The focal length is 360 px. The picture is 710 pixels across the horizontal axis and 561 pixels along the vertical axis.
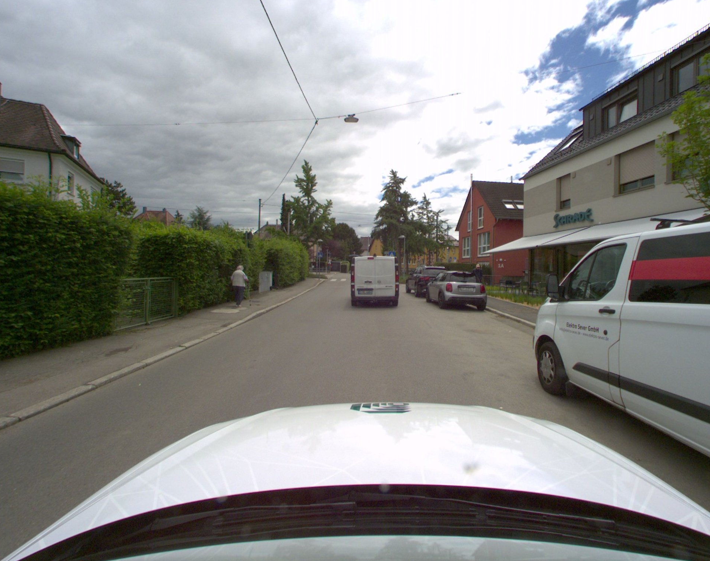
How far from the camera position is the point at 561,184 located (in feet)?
59.5

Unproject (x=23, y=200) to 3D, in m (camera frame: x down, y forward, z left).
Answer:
(-1.22, 5.73, 5.02)

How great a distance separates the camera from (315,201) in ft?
142

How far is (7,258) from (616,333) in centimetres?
785

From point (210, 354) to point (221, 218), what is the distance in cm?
1081

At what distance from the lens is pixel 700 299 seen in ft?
7.90

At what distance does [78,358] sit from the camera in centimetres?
628

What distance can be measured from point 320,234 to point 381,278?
3191cm

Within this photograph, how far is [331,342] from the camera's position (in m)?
7.35

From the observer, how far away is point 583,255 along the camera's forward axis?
4.00 metres

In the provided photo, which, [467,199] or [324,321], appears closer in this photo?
[324,321]

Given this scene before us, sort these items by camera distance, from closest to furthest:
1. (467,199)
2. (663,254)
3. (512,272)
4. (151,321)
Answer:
1. (663,254)
2. (151,321)
3. (512,272)
4. (467,199)

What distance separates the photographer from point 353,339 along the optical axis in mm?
7489

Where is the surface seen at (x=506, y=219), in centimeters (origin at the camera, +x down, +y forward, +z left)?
(-534, 3061, -1338)

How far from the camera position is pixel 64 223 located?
634 centimetres

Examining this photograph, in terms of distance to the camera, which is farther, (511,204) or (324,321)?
(511,204)

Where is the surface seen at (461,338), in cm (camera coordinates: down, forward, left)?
(121, 760, -231)

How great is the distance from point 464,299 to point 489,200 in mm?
22238

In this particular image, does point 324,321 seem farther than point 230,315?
No

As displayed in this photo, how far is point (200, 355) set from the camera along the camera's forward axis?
22.1ft

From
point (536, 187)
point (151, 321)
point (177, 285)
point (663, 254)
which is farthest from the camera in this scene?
point (536, 187)

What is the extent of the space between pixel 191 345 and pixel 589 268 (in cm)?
718

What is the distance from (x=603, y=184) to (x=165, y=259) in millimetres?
17282
